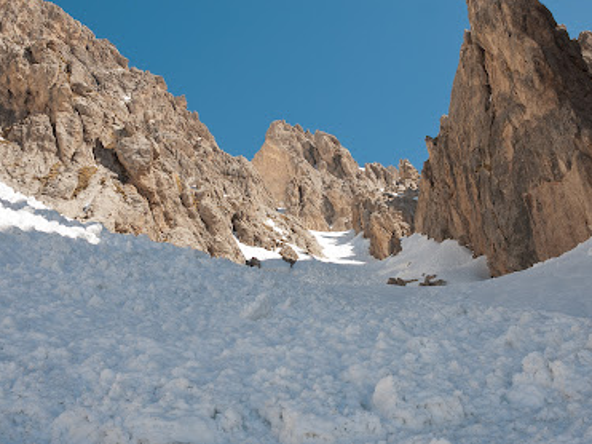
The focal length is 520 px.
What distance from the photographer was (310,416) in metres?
8.62

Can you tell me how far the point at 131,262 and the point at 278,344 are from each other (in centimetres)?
889

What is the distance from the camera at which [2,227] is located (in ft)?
73.0

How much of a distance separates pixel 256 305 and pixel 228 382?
166 inches

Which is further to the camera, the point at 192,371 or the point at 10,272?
the point at 10,272

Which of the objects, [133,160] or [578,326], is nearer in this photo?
[578,326]

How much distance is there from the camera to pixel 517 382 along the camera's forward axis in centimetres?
904

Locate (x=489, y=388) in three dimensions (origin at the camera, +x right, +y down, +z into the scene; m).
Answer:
(3.50, 3.01, 9.15)

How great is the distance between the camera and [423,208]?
251 feet

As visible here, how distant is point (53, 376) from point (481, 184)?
48701mm

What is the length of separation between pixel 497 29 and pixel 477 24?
12.7ft

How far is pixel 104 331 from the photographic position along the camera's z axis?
12.8m

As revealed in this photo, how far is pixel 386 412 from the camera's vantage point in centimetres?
875

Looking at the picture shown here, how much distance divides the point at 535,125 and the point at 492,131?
847 centimetres

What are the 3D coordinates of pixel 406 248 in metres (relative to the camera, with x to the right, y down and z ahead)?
(16.94, 3.98, 77.63)

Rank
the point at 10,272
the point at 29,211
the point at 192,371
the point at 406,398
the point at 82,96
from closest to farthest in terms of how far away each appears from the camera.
the point at 406,398 < the point at 192,371 < the point at 10,272 < the point at 29,211 < the point at 82,96

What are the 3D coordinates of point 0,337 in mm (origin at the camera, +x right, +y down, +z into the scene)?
(-6211, 2441, 11686)

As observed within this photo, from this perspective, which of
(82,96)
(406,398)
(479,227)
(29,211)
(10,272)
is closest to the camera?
(406,398)

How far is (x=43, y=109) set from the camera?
210ft

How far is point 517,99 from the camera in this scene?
4251 cm

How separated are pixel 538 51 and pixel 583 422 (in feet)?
127

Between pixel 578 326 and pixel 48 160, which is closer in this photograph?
pixel 578 326

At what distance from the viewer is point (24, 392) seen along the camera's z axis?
9.46m
